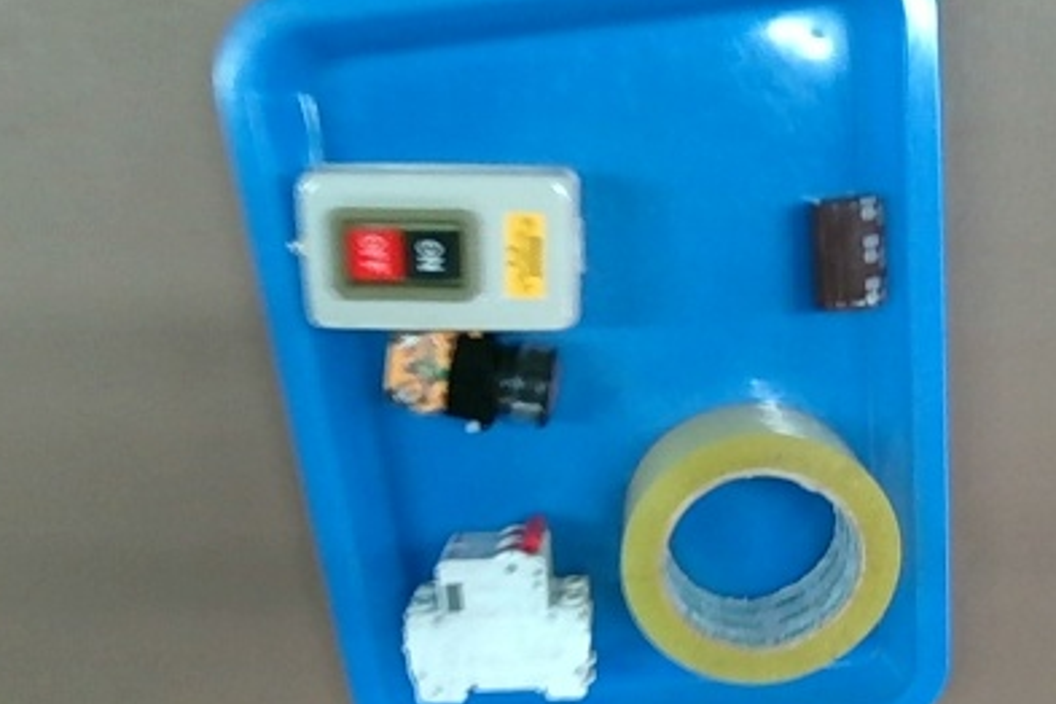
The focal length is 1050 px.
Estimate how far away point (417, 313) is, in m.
0.385
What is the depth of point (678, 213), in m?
0.424
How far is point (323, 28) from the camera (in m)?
0.381
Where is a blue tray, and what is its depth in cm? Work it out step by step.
Pixel: (721, 81)
Edge pixels: (286, 397), (942, 315)
Apparent size = √((942 - 286)² + (397 - 315)²) = 661 px
True size ≈ 26.2 cm
Depth = focal length · true size / apparent size = 1050 · 26.2 / 661 = 41.6 cm
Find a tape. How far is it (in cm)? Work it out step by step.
Pixel: (780, 635)
Edge pixels: (646, 635), (857, 460)
Apparent size = √((857 - 646)² + (635 - 460)²) = 274 px
True size ≈ 11.1 cm
Depth = focal length · true size / apparent size = 1050 · 11.1 / 274 = 42.5 cm
